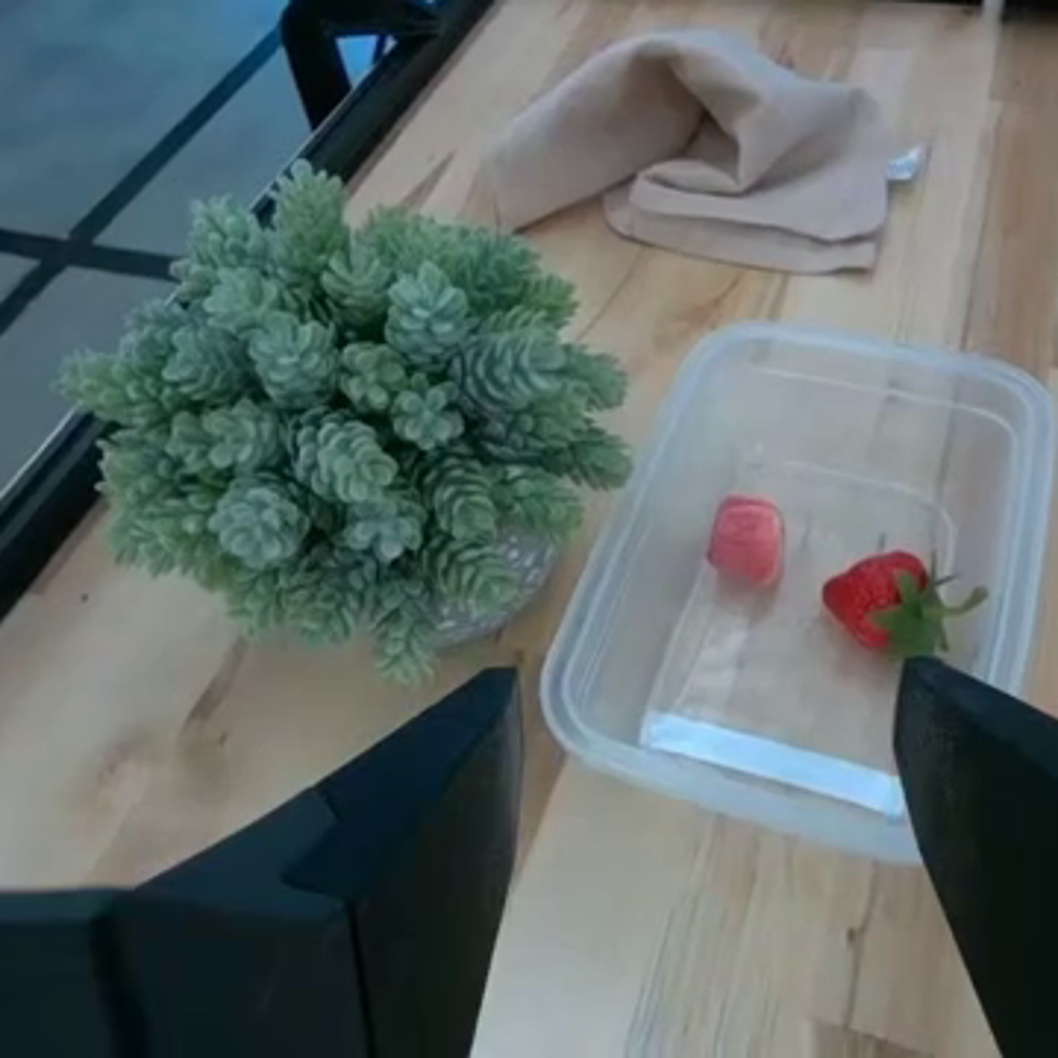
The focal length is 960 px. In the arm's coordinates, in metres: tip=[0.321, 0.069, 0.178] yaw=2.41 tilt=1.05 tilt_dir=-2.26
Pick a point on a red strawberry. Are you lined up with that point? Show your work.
Red strawberry: pixel (883, 601)
Where the gripper would land, going straight down: below the picture
Offset right in the picture ≈ 0.062 m
Offset up in the picture ≈ 0.121 m
Picture right, in the arm's axes = (cos(yaw), sin(yaw)) = (cos(2.41), sin(2.41)) = (-0.744, 0.668)
Picture up, in the arm's axes = (-sin(yaw), cos(yaw)) = (-0.668, -0.744)
Move = offset right × picture right + offset up × picture up = 0.062 × (-0.744, 0.668) + 0.121 × (-0.668, -0.744) = (-0.127, -0.049) m
New position = tip + move = (0.321, 0.069) + (-0.127, -0.049) = (0.194, 0.020) m
Length of the move = √((-0.127)² + (-0.049)²) = 0.136 m
Lined up (within 0.02 m)? 0.136 ≥ 0.02, so no
